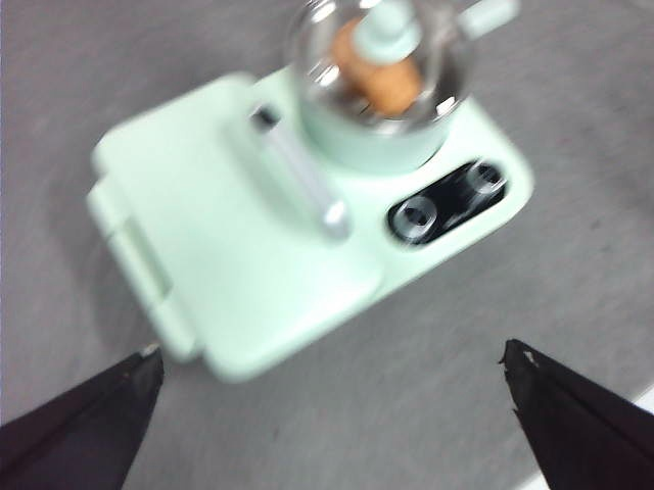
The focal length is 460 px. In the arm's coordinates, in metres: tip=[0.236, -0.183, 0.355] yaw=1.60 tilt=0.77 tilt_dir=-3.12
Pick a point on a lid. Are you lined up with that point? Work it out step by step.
Lid: at (395, 30)
Going straight down, the gripper lands at: (334, 421)
Error right in the picture ≈ 0.047 m
Error up in the picture ≈ 0.267 m
Picture right, in the arm's axes = (cos(yaw), sin(yaw)) = (cos(1.60), sin(1.60)) = (-0.029, 1.000)
Picture up, in the arm's axes = (-sin(yaw), cos(yaw)) = (-1.000, -0.029)
Move = error right × picture right + error up × picture up = 0.047 × (-0.029, 1.000) + 0.267 × (-1.000, -0.029) = (-0.268, 0.039) m
Target = tip + move = (0.236, -0.183) + (-0.268, 0.039) = (-0.032, -0.144) m
Distance to move = √((-0.268)² + 0.039²) = 0.271 m
Lined up (within 0.02 m)? 0.271 ≥ 0.02, so no
